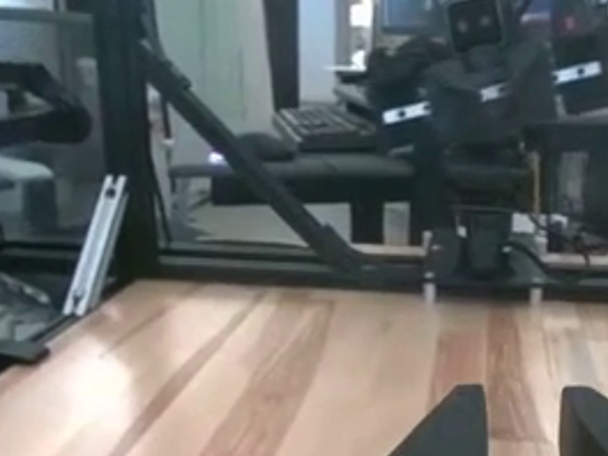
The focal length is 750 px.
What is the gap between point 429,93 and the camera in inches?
22.50

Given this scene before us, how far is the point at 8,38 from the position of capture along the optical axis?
2142mm

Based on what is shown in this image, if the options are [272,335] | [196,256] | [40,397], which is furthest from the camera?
[196,256]

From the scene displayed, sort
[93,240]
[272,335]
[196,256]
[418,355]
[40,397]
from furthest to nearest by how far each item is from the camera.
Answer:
[196,256] > [93,240] > [272,335] > [418,355] > [40,397]

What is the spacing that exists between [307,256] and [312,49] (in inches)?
159.09

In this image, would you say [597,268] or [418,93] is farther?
[597,268]

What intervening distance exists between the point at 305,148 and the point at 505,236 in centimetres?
54.3

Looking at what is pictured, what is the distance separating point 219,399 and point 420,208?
681 millimetres

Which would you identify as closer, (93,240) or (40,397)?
(40,397)

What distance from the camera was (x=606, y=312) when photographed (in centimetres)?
69.8

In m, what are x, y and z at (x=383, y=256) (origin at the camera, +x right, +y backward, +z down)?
(0.088, -0.813, 0.031)

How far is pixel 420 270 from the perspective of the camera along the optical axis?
2.529 feet

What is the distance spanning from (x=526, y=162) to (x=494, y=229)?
3.04 inches

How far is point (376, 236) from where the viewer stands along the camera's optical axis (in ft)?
3.876

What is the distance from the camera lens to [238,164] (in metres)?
0.776

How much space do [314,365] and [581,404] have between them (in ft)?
1.699

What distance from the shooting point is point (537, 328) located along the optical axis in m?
0.663

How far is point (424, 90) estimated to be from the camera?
0.589m

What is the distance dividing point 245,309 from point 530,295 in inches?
11.13

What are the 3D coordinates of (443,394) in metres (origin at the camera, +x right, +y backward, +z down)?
(0.103, -0.540, 0.123)

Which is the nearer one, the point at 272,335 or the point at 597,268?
the point at 272,335

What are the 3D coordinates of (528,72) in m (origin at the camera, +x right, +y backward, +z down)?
(0.166, -0.542, -0.116)

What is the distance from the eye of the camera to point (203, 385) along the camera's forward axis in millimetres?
572
